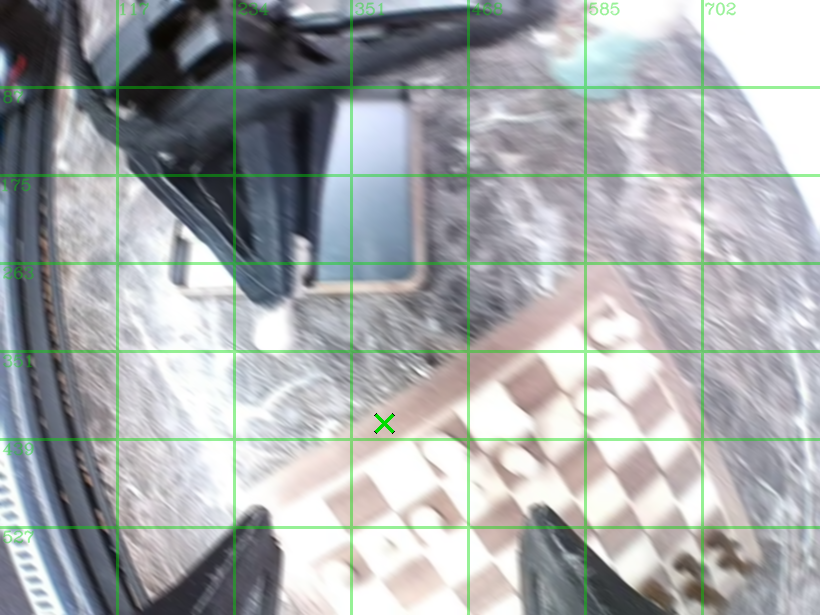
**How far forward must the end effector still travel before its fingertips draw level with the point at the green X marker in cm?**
13 cm ahead.

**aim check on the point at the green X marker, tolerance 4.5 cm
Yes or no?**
no

